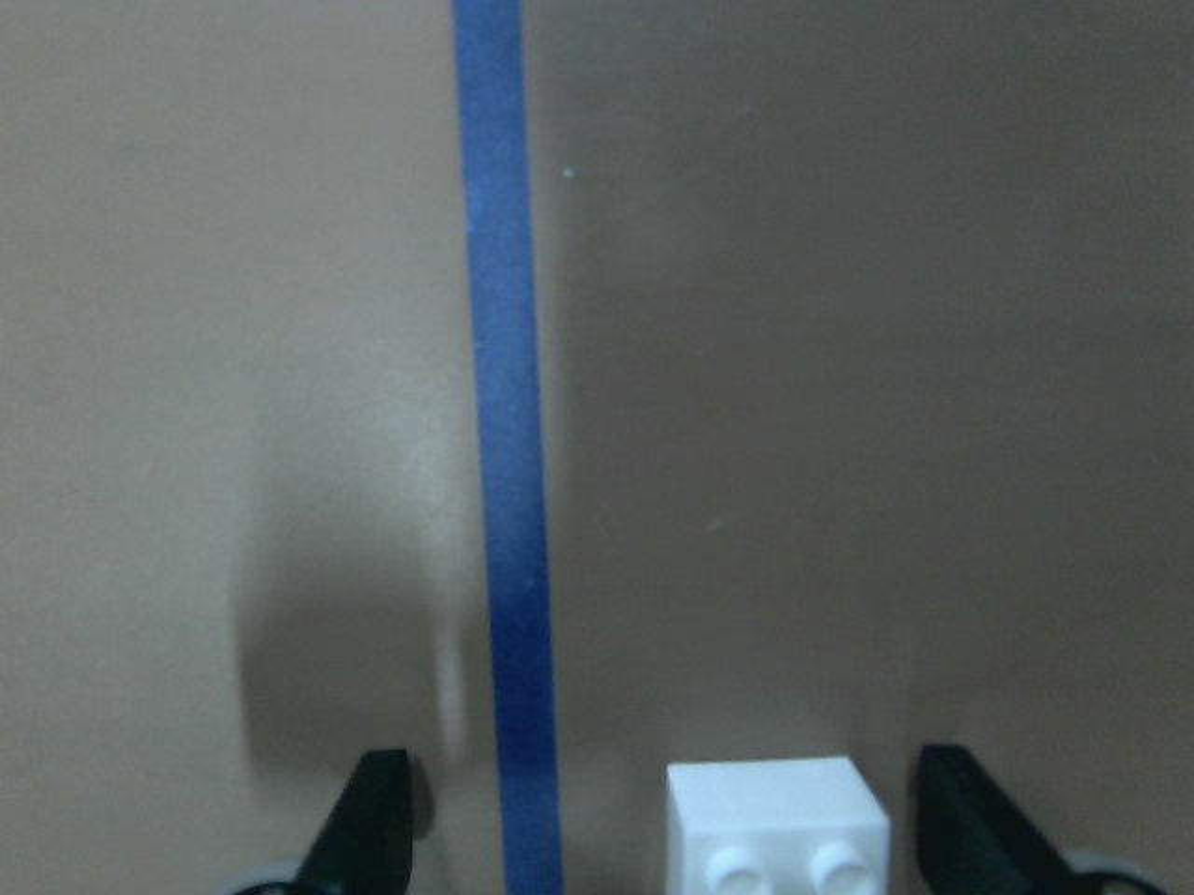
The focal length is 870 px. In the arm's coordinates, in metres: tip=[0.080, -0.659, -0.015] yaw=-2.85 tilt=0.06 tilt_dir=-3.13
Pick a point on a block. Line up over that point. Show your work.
Block: pixel (756, 828)
Spot straight below the gripper: (668, 761)
Gap right in the picture ≈ 0.011 m
Gap up in the picture ≈ 0.000 m
Picture right, in the arm's axes = (cos(yaw), sin(yaw)) = (cos(-2.85), sin(-2.85)) = (-0.958, -0.287)
Picture up, in the arm's axes = (-sin(yaw), cos(yaw)) = (0.287, -0.958)
Move = gap right × picture right + gap up × picture up = 0.011 × (-0.958, -0.287) + 0.000 × (0.287, -0.958) = (-0.011, -0.003) m
Target = tip + move = (0.080, -0.659) + (-0.011, -0.003) = (0.069, -0.662) m
Length of the move = √((-0.011)² + (-0.003)²) = 0.011 m
Lined up before moving (within 0.02 m)? 0.011 < 0.02, so yes
